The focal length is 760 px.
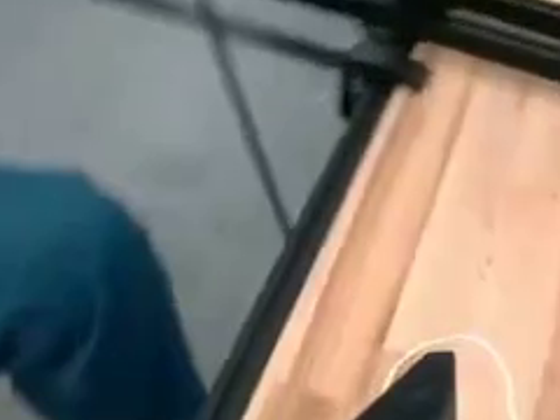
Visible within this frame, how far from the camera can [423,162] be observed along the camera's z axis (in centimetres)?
49.0

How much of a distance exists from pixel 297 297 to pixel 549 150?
0.209 metres

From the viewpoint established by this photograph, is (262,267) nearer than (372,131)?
No

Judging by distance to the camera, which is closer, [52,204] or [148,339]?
[52,204]

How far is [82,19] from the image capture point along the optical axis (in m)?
1.784

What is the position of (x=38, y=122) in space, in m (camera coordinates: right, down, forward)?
(-0.436, -0.160, 1.581)

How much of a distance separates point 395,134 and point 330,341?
0.167 metres

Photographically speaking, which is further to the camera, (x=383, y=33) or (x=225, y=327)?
(x=225, y=327)

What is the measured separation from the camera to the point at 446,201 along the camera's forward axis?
1.533 feet

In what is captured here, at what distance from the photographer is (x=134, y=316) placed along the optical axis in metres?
0.580

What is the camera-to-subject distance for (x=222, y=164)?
4.952 ft

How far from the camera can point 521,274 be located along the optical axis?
42.9cm

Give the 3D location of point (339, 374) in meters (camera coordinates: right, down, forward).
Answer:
(0.031, 0.085, 0.390)

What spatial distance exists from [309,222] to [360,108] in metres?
0.109

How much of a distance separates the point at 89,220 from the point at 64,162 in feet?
3.268

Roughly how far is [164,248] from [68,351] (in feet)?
2.700

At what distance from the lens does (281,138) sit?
155.8cm

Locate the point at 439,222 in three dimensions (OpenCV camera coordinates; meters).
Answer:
(0.097, 0.008, 0.456)

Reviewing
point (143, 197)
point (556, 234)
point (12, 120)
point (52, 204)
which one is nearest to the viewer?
point (556, 234)

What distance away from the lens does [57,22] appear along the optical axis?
69.90 inches

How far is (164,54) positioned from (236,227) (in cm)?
49.2

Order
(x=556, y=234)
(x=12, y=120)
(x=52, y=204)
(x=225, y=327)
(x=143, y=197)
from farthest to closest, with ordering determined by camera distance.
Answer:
(x=12, y=120), (x=143, y=197), (x=225, y=327), (x=52, y=204), (x=556, y=234)

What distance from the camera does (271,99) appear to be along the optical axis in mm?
1628
